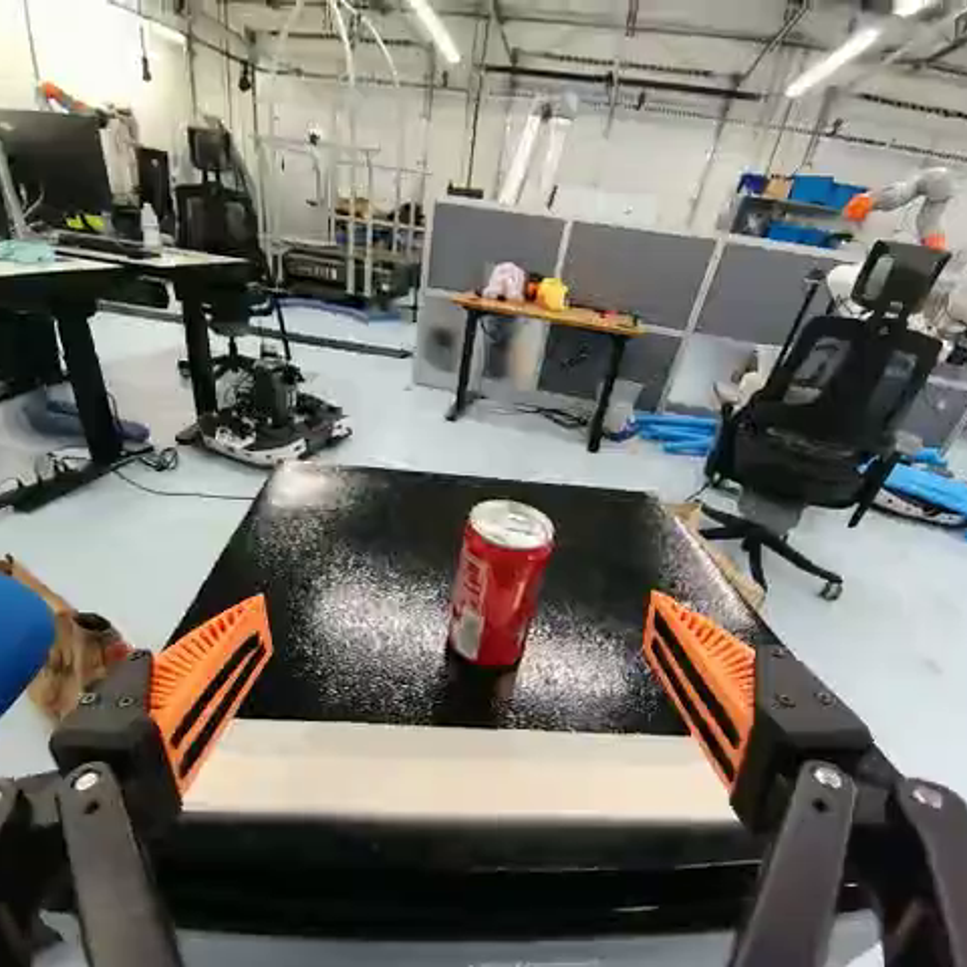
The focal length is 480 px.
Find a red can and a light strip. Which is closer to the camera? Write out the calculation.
Red can: at (506, 548), depth ≈ 29.8 cm
Light strip: at (869, 35), depth ≈ 440.8 cm
Compare the depths: 29.8 < 440.8
Answer: red can
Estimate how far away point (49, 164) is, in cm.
164.8
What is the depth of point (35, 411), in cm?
239.5
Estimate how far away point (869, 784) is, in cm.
10.7
